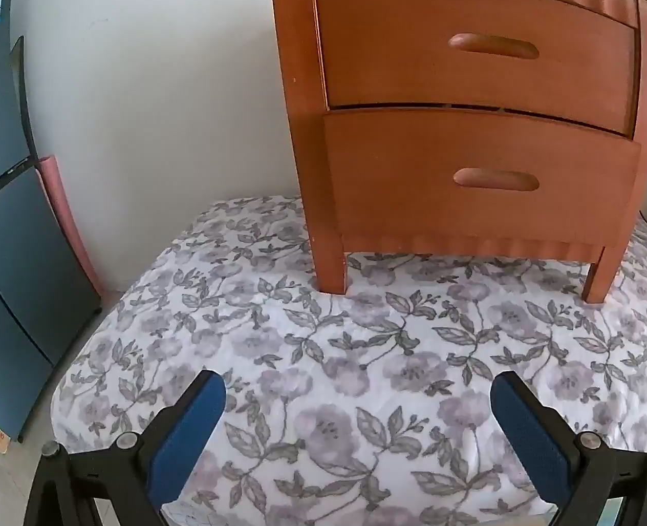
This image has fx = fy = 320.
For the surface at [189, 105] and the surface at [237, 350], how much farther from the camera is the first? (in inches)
12.9 inches.
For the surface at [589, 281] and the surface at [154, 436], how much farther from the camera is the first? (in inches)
11.0 inches.
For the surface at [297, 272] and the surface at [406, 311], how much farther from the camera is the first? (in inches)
4.3 inches.
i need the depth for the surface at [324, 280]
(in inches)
18.3 inches.
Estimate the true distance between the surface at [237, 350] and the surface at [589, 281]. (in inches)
21.0 inches.
